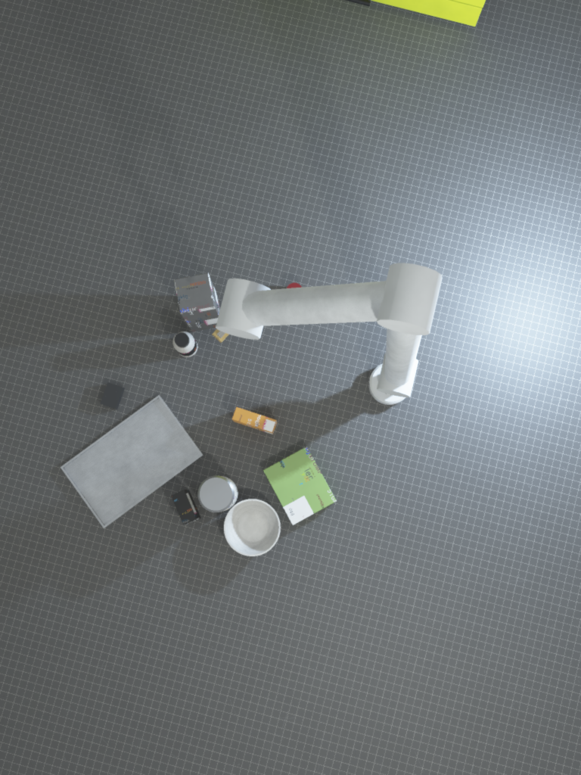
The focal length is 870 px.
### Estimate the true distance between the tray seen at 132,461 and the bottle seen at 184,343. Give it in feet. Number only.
0.9

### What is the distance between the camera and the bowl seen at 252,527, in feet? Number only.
6.1

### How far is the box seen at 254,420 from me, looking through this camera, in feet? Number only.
5.9

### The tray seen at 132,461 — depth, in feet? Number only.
6.1

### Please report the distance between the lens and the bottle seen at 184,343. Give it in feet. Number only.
5.9

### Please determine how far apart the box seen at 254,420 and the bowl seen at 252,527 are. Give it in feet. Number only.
0.8

